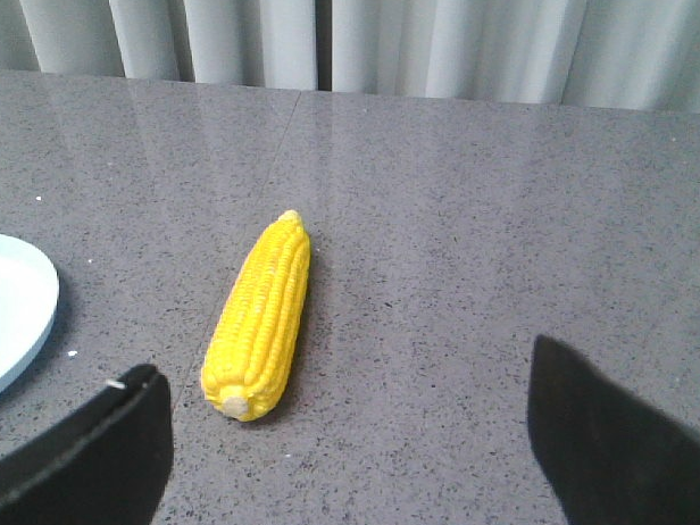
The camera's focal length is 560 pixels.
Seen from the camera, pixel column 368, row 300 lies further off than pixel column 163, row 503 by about 11.7 centimetres.
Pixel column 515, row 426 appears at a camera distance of 33.5 centimetres.
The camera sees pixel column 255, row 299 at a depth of 33.9 centimetres.
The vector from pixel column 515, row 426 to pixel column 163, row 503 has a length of 20.0 centimetres.
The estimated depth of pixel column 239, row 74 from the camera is 70.8 centimetres.
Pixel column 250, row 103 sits 65.3 centimetres from the camera.
